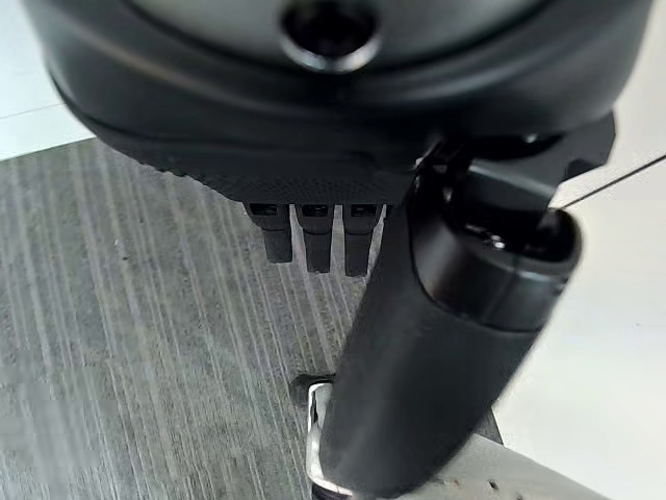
1. Of the two, the spot at column 281, row 173 and the spot at column 75, row 425, which one is farther back? Answer in a sentence.
Between the spot at column 281, row 173 and the spot at column 75, row 425, the greater distance from the camera belongs to the spot at column 75, row 425.
2. Which of the spot at column 411, row 35 and the spot at column 589, row 338 is the camera farther from? Answer in a sentence.
When the spot at column 411, row 35 and the spot at column 589, row 338 are compared by camera distance, the farther is the spot at column 589, row 338.
3. What's the camera's distance to the spot at column 62, row 300? A rough figure will do. Answer in a sentence.
Seen from the camera, the spot at column 62, row 300 lies at a depth of 20in.
4. Range to the spot at column 127, row 391? A rough figure will do. Answer in a sentence.
Looking through the camera, the spot at column 127, row 391 is about 20in away.
5. How far back from the lens is the spot at column 223, row 383? A rough figure will do. Answer in a sentence.
The distance between the lens and the spot at column 223, row 383 is 21in.
